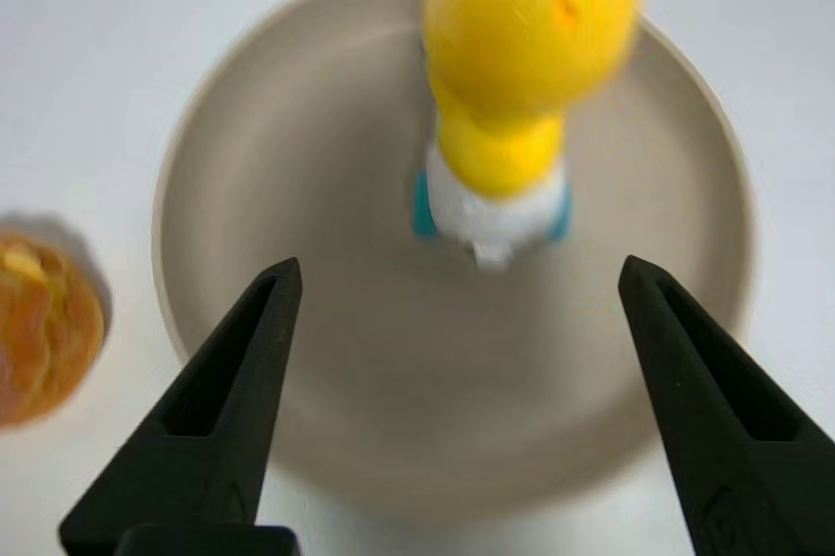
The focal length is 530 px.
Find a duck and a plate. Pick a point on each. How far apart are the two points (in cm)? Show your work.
Duck: at (506, 139), depth ≈ 14.8 cm
Plate: at (343, 391), depth ≈ 20.9 cm
Difference in the image plane ≈ 9.7 cm
Depth difference = 20.9 - 14.8 = 6.1 cm
Total distance = √(difference in the image plane² + depth difference²) = √(9.7² + 6.1²) = 11.5 cm
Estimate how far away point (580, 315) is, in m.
0.216
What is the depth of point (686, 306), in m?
0.110
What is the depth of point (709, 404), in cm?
8.7
